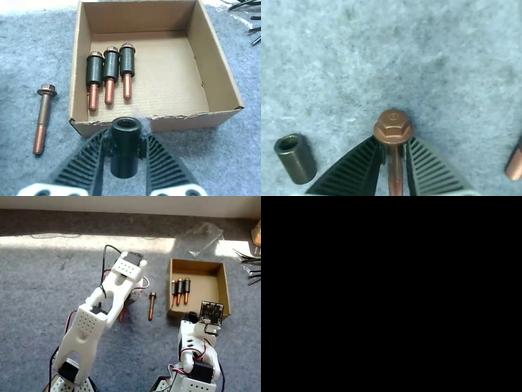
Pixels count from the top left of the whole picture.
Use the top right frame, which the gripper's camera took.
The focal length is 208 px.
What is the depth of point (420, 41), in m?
0.09
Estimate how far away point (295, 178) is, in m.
0.14
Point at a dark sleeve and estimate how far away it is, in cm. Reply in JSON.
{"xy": [295, 157], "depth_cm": 12.9}
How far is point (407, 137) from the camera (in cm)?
10.3
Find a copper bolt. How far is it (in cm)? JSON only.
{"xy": [394, 134], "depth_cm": 10.1}
